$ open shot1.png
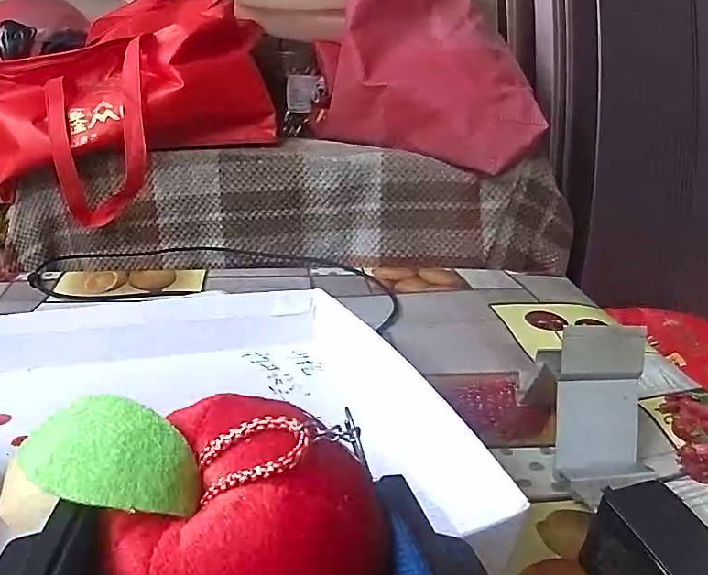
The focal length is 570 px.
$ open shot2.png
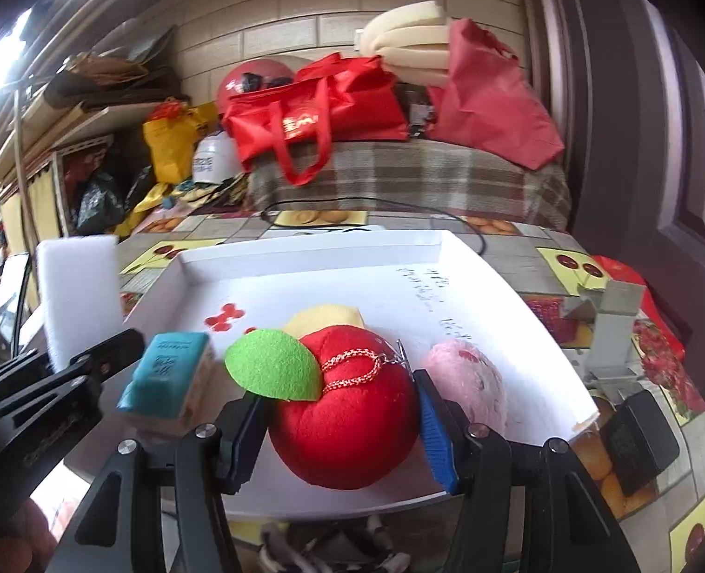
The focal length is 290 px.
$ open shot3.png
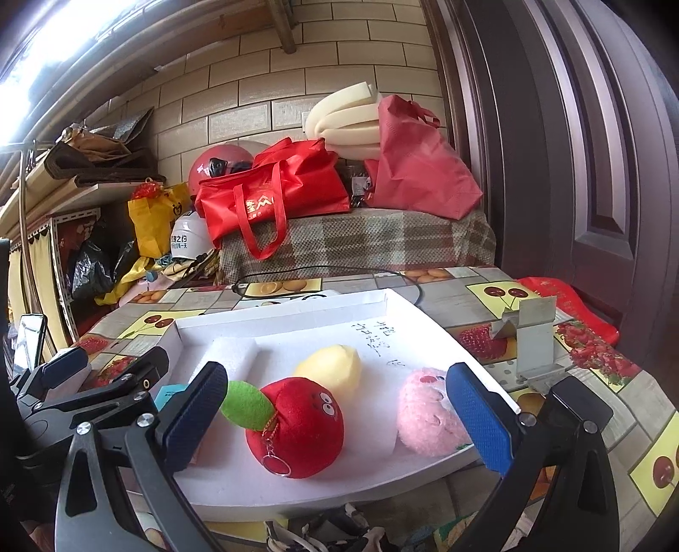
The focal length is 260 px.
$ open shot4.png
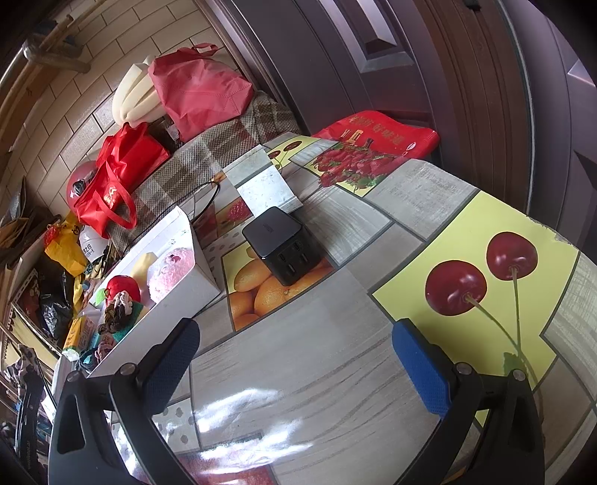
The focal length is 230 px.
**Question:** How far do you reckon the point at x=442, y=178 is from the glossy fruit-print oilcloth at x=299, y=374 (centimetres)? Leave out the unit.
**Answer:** 19.0

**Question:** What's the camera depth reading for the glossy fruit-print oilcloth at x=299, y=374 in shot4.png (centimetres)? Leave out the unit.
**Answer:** 12.7

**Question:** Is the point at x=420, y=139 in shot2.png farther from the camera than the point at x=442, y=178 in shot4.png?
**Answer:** Yes.

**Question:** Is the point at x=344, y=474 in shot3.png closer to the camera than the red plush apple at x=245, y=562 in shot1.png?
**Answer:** No.

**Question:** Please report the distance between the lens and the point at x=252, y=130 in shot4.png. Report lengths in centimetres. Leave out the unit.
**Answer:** 56.8

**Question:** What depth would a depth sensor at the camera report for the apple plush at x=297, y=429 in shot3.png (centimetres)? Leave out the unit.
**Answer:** 13.3

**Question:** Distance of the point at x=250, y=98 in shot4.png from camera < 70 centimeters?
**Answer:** Yes.

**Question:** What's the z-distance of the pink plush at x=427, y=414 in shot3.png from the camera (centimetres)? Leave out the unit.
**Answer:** 15.1

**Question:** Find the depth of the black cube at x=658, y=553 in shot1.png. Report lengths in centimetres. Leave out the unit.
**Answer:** 17.9

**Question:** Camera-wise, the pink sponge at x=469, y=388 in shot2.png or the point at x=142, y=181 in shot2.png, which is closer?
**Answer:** pink sponge at x=469, y=388 in shot2.png

